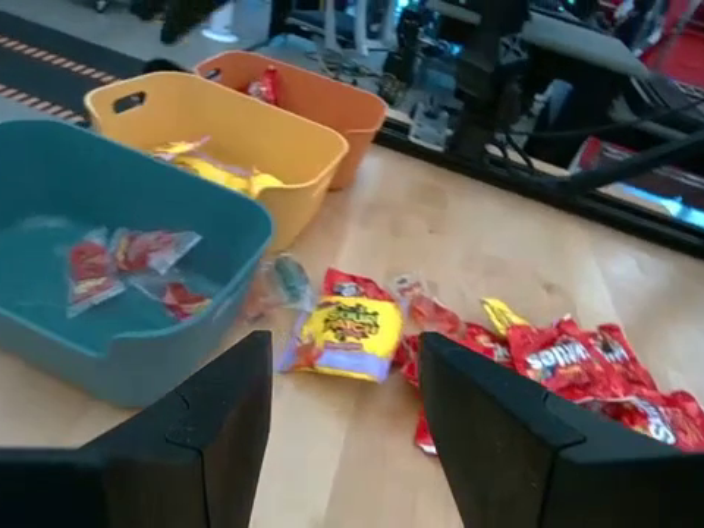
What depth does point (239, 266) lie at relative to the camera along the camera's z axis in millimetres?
327

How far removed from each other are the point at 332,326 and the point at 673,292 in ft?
1.49

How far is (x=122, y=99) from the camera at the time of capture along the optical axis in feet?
1.32

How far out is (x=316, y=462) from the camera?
266 millimetres

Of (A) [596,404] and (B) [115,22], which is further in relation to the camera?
(B) [115,22]

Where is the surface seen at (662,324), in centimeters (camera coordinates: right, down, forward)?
(31.4, 6.2, 50.8)

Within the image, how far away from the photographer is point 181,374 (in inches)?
9.95

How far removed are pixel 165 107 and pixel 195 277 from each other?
206 millimetres

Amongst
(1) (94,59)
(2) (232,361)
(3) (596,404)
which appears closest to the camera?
(2) (232,361)

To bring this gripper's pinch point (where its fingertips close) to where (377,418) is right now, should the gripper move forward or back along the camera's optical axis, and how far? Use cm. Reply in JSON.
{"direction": "forward", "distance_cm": 19.3}

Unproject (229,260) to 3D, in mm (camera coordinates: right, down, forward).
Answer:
(-87, -3, 329)

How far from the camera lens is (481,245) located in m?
0.53

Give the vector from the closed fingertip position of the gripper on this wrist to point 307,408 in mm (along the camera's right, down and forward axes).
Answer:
(-29, 70, 184)

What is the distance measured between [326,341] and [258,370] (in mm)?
237

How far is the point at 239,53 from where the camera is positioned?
0.57 metres

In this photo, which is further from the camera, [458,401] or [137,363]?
[137,363]

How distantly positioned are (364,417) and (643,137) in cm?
97.6

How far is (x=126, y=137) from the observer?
0.41 m

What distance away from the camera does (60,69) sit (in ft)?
8.70

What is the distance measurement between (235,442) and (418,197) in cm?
52.8

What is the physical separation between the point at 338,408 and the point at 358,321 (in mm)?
63

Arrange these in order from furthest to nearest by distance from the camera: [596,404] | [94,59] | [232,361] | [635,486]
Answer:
[94,59] → [596,404] → [232,361] → [635,486]

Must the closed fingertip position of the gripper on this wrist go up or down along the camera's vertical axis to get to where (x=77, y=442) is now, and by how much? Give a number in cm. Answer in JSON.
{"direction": "down", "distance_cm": 7.2}

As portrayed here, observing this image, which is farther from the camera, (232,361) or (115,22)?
(115,22)

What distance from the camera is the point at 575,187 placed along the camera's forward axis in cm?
68.0

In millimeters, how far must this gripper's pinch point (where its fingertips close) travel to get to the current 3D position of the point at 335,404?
205

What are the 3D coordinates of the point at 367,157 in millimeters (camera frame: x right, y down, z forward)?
(19, -140, 634)
